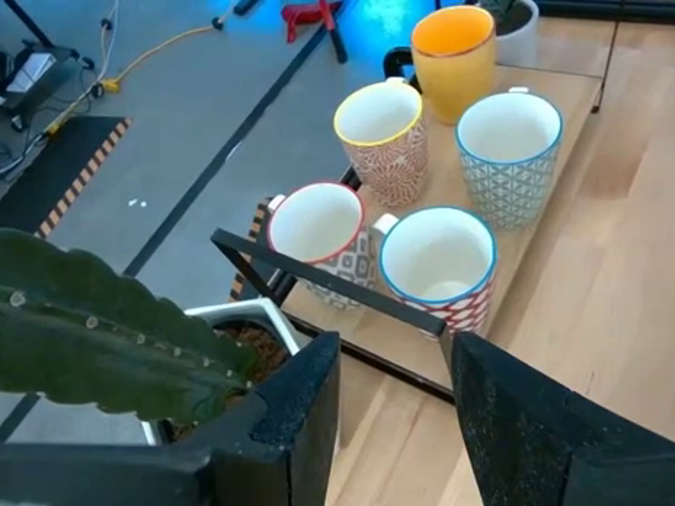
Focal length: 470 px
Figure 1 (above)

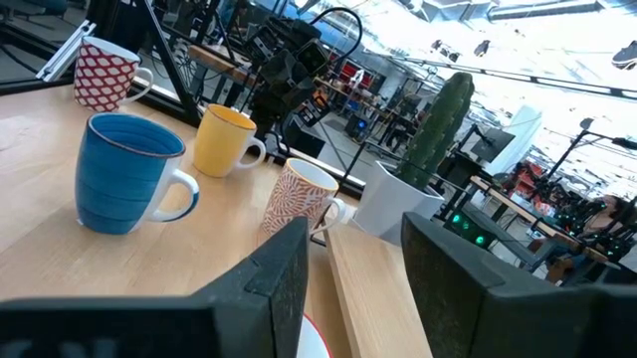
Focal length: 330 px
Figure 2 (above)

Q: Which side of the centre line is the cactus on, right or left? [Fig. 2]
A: Right.
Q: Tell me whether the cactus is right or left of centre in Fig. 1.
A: Left.
